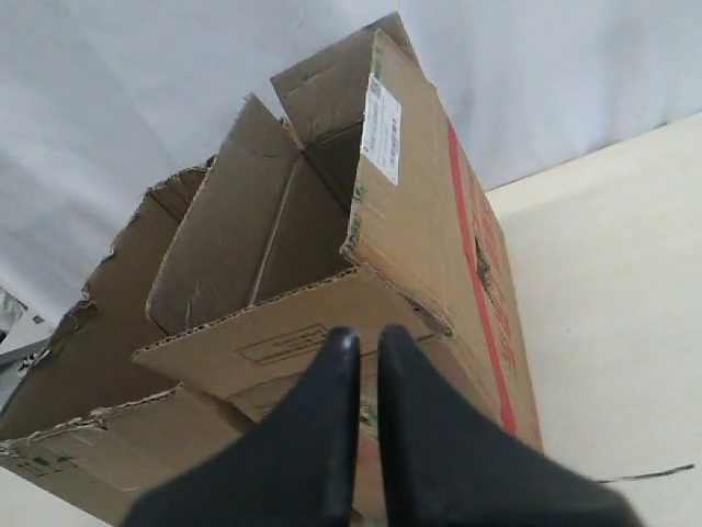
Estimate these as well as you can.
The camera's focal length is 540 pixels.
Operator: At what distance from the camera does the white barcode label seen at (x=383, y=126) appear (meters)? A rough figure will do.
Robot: Maybe 0.32 m.
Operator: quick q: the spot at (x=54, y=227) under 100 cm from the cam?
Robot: Yes
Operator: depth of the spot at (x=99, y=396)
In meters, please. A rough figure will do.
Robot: Roughly 0.46 m from the viewpoint.
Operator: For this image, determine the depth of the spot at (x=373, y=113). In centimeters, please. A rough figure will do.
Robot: It's 32 cm away.
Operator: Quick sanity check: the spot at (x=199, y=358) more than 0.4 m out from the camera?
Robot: No
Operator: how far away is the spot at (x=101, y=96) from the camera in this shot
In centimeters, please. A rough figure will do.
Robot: The depth is 55 cm.
